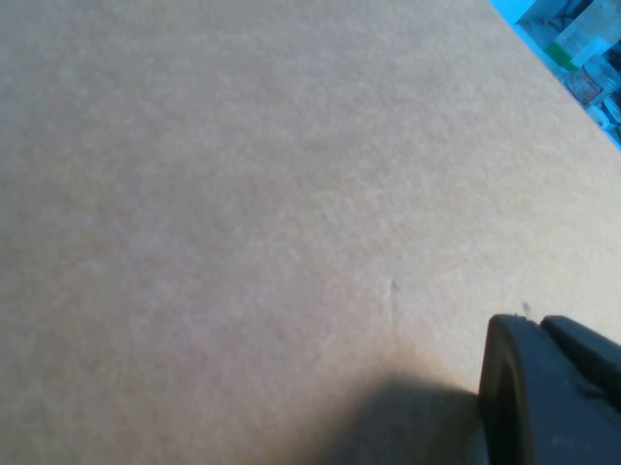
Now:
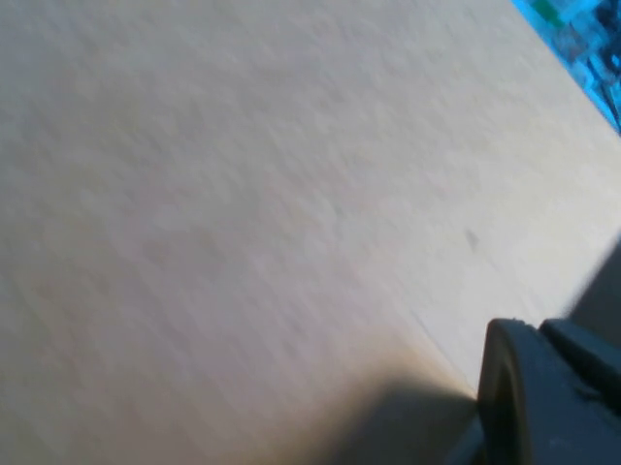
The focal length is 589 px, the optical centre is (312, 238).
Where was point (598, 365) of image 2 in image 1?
on the gripper
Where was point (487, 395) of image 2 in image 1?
on the gripper
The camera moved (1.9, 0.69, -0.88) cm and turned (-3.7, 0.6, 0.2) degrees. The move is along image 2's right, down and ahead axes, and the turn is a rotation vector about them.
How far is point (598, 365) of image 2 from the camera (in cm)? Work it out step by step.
In image 1: it moves with the camera, so can't triangulate
Estimated depth: about 9.4 cm
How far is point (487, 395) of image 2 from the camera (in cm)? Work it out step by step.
In image 1: it moves with the camera, so can't triangulate
Estimated depth: about 11.2 cm
